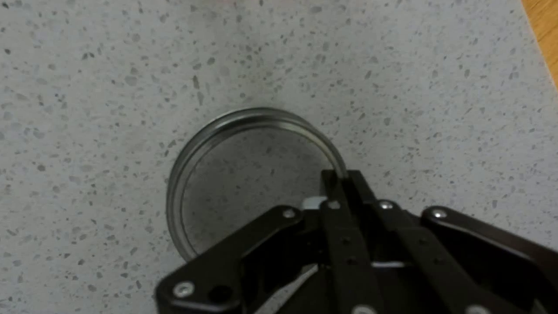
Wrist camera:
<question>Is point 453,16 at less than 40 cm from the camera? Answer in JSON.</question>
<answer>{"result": true}</answer>
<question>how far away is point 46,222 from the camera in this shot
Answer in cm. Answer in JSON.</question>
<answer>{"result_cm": 14.5}</answer>
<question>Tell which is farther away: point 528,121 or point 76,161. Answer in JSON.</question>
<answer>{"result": "point 528,121"}</answer>
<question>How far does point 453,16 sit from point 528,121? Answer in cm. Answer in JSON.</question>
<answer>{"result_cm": 9.0}</answer>
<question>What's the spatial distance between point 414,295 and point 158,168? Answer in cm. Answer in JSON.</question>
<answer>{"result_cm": 12.0}</answer>
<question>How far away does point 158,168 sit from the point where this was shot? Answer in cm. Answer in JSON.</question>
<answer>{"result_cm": 15.2}</answer>
